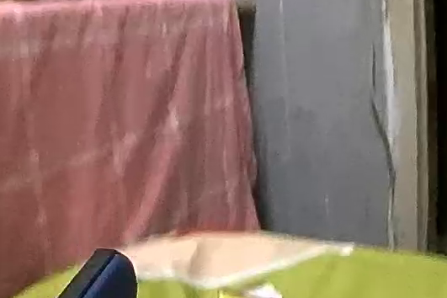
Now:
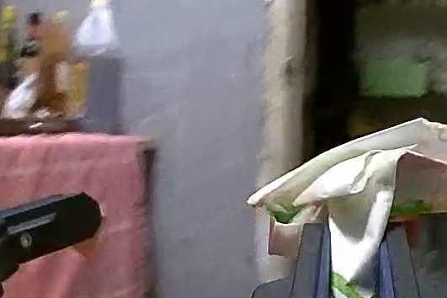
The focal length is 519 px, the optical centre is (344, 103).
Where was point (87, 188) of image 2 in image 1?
[180, 55]
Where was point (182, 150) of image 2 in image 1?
[286, 6]
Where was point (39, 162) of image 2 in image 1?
[116, 27]
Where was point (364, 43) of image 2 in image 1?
out of view
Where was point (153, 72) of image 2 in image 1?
out of view
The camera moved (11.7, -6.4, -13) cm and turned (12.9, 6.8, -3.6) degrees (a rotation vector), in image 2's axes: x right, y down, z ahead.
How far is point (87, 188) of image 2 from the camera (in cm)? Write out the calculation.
In image 1: (180, 55)
Lens distortion: too large to triangulate
Depth by eye ~ 68.7 cm
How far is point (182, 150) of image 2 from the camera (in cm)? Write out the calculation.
In image 1: (286, 6)
Lens distortion: too large to triangulate
Depth by eye ~ 90.9 cm
